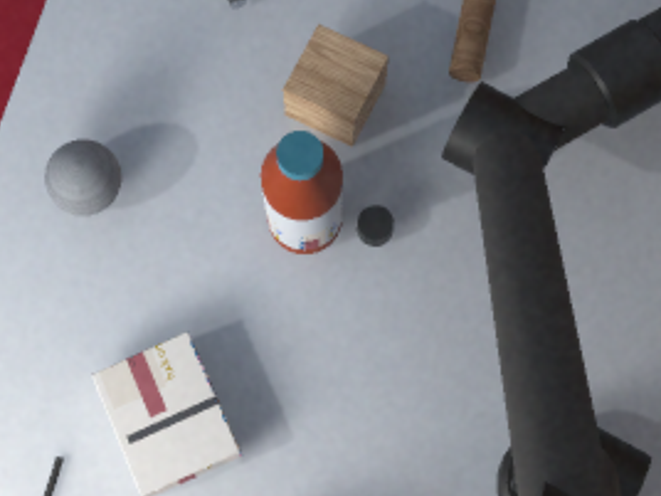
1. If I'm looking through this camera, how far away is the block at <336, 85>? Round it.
I'd say 102 cm.
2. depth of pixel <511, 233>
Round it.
It's 86 cm away.
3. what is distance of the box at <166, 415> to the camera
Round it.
99 cm, roughly.
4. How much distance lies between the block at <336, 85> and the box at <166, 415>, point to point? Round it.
Around 27 cm.
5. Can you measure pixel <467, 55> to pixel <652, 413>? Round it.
The distance is about 29 cm.
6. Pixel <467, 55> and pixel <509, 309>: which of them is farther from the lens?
Pixel <467, 55> is further away.
